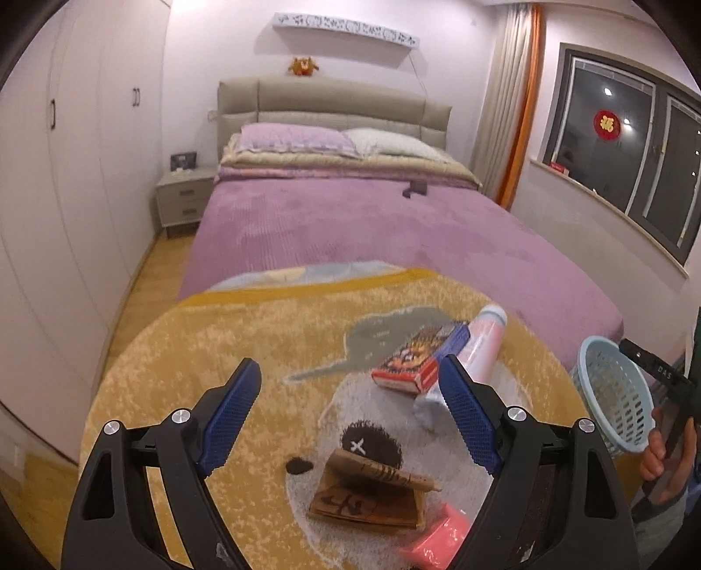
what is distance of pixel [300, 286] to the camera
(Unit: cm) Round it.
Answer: Looks like 35 centimetres.
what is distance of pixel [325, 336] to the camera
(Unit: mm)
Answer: Roughly 285 millimetres from the viewpoint.
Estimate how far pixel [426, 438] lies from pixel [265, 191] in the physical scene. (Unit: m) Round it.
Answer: It's about 1.18 metres.
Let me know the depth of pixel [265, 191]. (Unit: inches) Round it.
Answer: 45 inches from the camera.
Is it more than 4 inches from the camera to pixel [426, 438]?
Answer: Yes.
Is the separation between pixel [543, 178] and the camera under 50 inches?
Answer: No.
